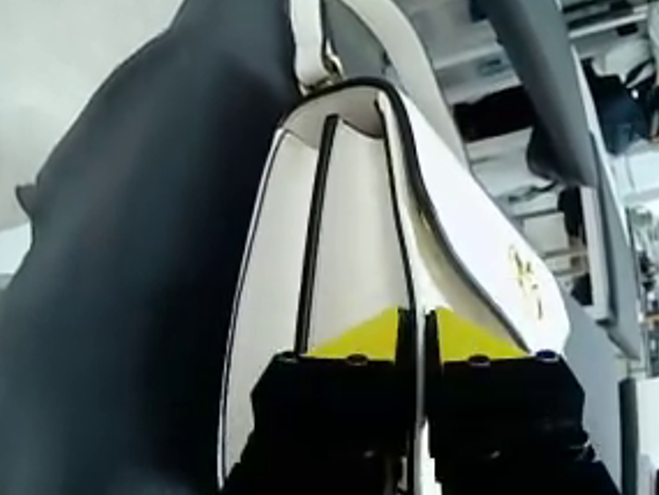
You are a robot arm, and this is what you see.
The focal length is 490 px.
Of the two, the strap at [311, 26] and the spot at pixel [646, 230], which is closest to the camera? strap at [311, 26]
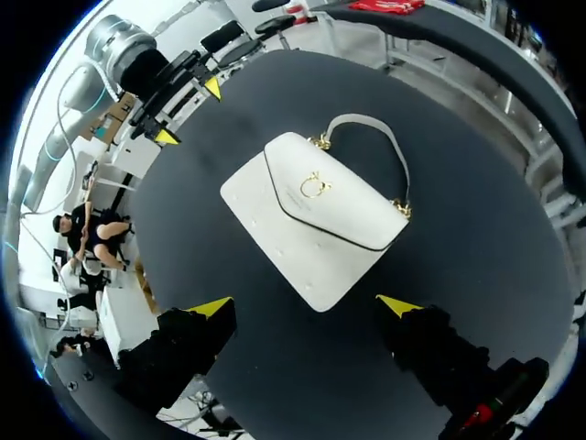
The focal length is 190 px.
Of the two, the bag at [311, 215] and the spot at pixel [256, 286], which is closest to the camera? bag at [311, 215]
